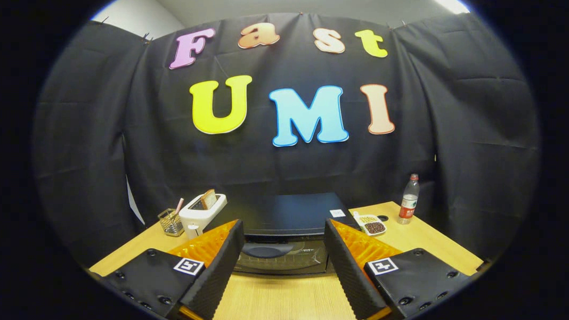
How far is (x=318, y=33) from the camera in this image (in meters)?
0.70

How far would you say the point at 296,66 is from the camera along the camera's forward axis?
0.71 metres

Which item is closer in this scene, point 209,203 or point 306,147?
point 209,203

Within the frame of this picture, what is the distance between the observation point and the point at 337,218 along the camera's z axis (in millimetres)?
335

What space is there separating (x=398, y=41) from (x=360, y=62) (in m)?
0.44

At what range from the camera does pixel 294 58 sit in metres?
0.71

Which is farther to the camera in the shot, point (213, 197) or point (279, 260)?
point (213, 197)

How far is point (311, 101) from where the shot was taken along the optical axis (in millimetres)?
723

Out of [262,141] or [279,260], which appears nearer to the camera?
[279,260]

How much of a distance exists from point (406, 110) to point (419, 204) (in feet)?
1.91

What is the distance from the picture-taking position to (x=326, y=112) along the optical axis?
724 millimetres

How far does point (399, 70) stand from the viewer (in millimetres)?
690

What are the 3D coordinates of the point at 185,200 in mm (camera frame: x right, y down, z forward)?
(-503, 245, 742)

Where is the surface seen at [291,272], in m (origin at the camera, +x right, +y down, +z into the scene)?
(0.013, 0.301, 0.314)

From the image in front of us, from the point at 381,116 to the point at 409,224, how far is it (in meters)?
0.59

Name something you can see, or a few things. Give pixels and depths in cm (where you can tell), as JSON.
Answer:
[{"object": "black toaster oven", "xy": [289, 218], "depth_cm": 36.1}, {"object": "white pop-up toaster", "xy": [202, 212], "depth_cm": 43.8}, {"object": "plastic bottle", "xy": [409, 199], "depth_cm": 45.8}, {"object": "wooden table", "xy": [283, 297]}, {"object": "small wire basket", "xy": [171, 222]}]

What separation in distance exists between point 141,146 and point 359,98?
1.19 m

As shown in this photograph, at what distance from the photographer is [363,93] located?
71.8 centimetres
